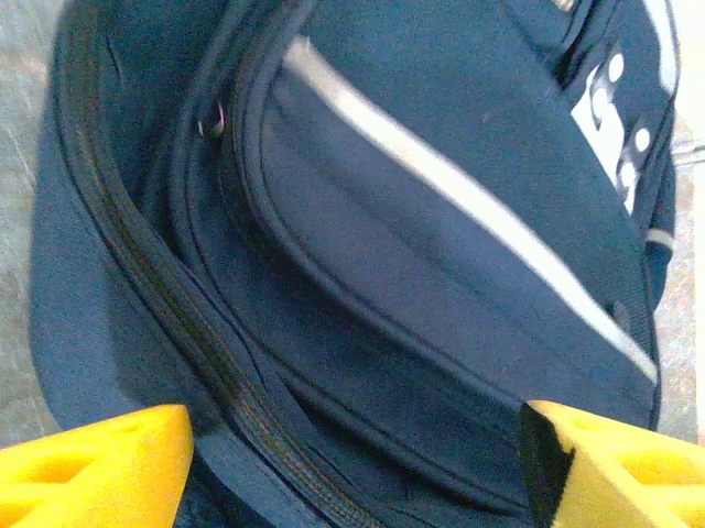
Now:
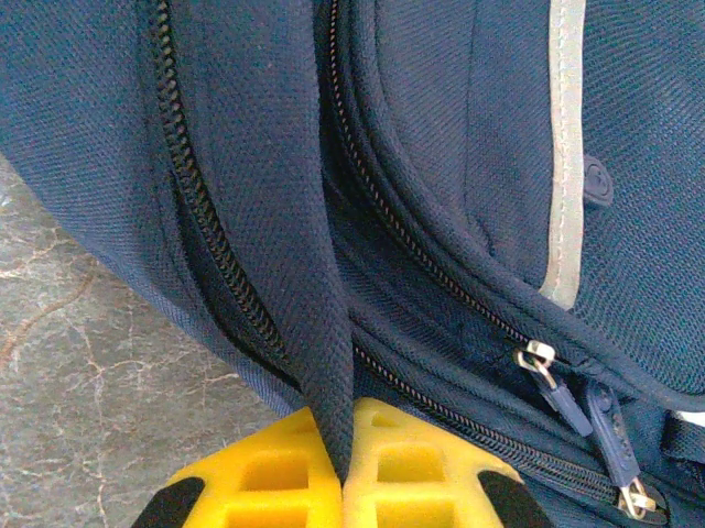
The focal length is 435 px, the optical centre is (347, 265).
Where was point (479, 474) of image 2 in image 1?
on the gripper
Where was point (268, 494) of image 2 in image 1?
on the gripper
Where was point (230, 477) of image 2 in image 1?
on the gripper
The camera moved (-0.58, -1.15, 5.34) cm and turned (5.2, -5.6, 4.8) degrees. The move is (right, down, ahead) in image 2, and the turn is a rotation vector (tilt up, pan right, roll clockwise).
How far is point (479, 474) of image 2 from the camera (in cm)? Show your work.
In image 1: it moves with the camera, so can't triangulate
Depth by eye ≈ 6.2 cm
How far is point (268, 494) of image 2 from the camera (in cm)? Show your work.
In image 1: it moves with the camera, so can't triangulate
Depth by eye ≈ 6.0 cm
